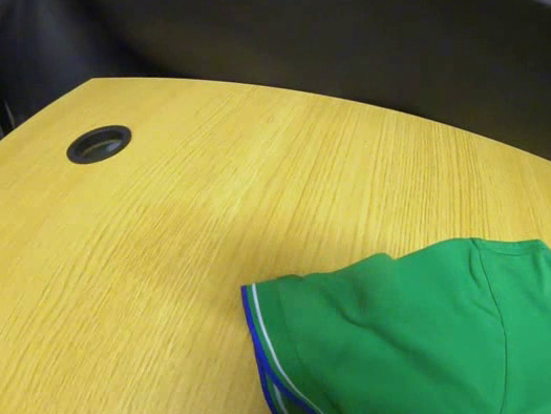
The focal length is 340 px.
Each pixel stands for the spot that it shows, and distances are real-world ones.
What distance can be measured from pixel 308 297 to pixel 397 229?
78 millimetres

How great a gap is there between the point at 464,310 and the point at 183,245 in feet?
0.557

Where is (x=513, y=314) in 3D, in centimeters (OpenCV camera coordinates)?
(13.6, 6.6, 14.8)

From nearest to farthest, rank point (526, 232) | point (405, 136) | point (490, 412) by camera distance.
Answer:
point (490, 412) → point (526, 232) → point (405, 136)

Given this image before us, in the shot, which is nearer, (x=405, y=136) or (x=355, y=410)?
(x=355, y=410)

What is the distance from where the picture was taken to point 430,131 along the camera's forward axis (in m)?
0.278

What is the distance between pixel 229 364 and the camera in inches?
5.76

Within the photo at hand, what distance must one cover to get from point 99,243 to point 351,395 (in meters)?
0.184

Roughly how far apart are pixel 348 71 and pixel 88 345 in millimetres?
311

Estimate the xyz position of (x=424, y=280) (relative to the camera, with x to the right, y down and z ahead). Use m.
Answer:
(0.083, 0.045, 0.171)

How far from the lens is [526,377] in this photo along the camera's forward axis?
11.9 centimetres

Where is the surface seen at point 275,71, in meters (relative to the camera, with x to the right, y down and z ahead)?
(-0.007, -0.154, 0.313)

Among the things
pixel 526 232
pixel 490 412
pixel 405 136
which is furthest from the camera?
pixel 405 136

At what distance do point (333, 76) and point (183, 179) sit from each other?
17.5 centimetres

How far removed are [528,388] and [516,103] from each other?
0.270 meters

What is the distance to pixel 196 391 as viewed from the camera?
137 mm

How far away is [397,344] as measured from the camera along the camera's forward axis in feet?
0.471

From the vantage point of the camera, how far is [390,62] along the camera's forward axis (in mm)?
263

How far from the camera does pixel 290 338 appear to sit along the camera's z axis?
150 millimetres

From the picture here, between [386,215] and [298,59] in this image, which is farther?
[298,59]

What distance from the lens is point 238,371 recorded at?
0.471 ft

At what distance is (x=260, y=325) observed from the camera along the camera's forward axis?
0.154 metres

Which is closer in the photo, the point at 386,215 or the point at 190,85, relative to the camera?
the point at 386,215
